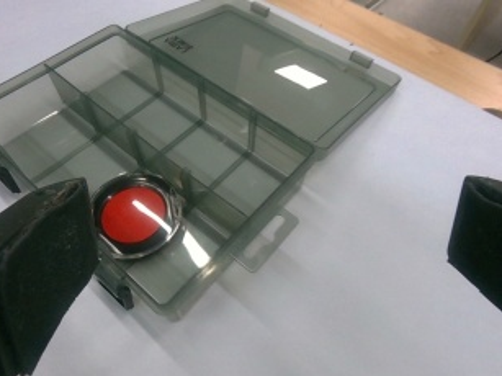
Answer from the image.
The true width of the red disc is 4.1 cm.
The photo places the red disc at a depth of 22.5 cm.
